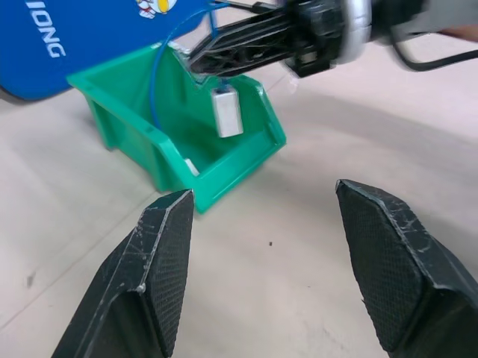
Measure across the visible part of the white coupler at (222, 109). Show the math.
True span ≈ 2.1 cm
Edge pixels: (213, 111), (240, 107)
Span in the image = √((240 − 213)² + (111 − 107)²) = 27 px
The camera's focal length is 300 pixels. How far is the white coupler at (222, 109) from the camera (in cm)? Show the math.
Distance from the camera = focal length × true span / span in the image = 300 × 2.1 / 27 = 23.3 cm
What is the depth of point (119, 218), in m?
0.261
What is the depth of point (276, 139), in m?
0.286
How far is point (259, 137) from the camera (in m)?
0.282
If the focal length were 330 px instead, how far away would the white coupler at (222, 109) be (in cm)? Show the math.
Distance from the camera = focal length × true span / span in the image = 330 × 2.1 / 27 = 25.7 cm
